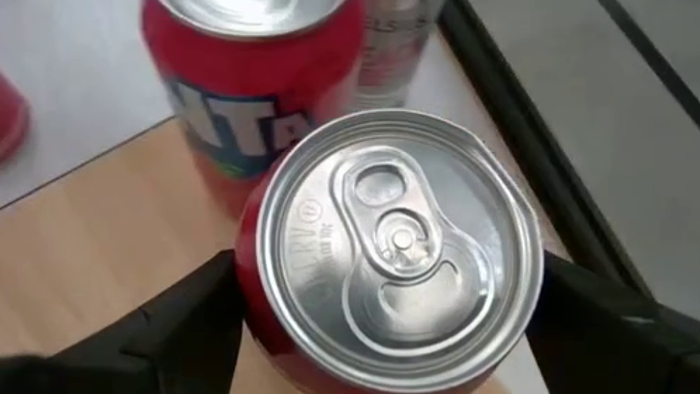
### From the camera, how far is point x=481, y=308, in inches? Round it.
It's roughly 3 in from the lens.

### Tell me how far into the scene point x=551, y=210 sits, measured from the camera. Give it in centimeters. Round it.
29 cm from the camera.

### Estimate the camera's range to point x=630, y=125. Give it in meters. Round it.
Roughly 1.45 m.

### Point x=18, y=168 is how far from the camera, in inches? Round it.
Its depth is about 11 in.

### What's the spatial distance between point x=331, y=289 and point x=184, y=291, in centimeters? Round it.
I'd say 3 cm.

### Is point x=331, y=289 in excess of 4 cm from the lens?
yes

